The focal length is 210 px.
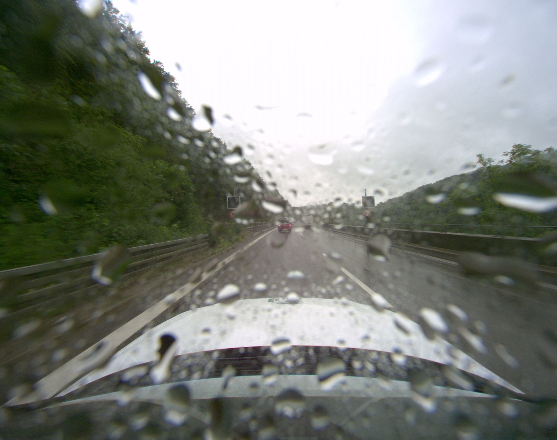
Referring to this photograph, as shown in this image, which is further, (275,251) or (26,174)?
(275,251)

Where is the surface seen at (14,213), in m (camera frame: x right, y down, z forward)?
(-6.87, -0.13, 5.34)

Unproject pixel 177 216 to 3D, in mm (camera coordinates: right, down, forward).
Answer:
(-6456, -161, 12840)

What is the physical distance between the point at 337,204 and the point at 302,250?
10.6 m

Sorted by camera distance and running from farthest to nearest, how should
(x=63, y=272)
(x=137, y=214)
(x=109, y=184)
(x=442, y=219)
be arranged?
(x=442, y=219)
(x=137, y=214)
(x=109, y=184)
(x=63, y=272)

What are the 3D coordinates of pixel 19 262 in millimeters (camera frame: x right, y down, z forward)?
(-5206, 855, 4127)

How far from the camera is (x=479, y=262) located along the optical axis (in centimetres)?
714

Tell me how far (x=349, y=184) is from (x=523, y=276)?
48.5 feet

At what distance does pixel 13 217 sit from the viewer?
5510mm

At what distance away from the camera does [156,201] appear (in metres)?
11.4

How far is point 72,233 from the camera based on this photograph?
6.36 metres

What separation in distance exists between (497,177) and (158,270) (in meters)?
20.6

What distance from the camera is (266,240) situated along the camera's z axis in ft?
73.1

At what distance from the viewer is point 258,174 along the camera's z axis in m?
17.9

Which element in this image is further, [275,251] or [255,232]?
[255,232]

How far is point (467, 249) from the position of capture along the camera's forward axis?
8451 millimetres

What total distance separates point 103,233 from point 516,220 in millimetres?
20258

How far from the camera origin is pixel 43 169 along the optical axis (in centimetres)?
646

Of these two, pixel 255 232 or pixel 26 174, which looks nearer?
pixel 26 174

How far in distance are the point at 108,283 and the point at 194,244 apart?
412 cm

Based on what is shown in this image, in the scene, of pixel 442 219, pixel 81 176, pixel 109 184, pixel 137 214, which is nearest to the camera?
pixel 81 176

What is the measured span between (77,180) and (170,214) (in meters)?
6.29

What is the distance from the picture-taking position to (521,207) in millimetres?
11614
